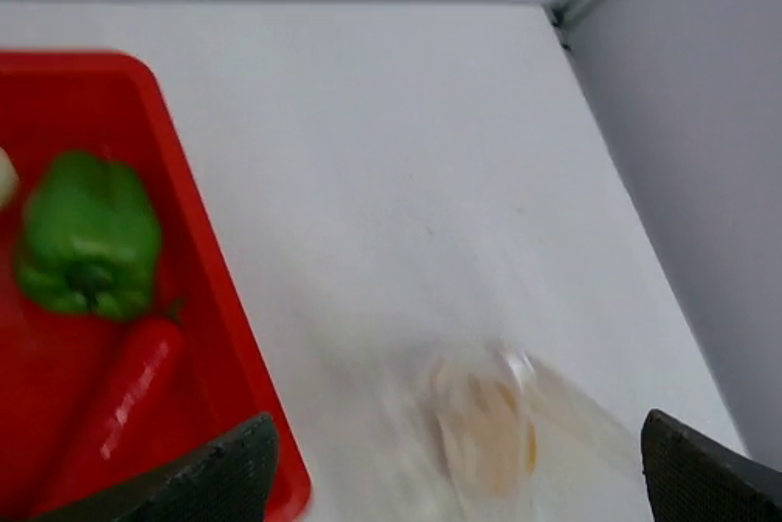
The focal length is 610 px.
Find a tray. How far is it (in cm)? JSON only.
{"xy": [180, 177], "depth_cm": 35.9}
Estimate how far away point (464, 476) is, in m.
0.497
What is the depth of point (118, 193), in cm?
34.7
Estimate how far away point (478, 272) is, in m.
0.566
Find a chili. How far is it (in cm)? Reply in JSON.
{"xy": [118, 410], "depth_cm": 35.1}
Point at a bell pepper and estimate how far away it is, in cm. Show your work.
Position in the image: (90, 235)
Edge pixels: (79, 314), (101, 158)
Apparent size = √((101 − 79)² + (314 − 158)²) = 158 px
True size ≈ 9.3 cm
Distance = focal length × true size ÷ apparent size = 610 × 9.3 ÷ 158 = 35.9 cm
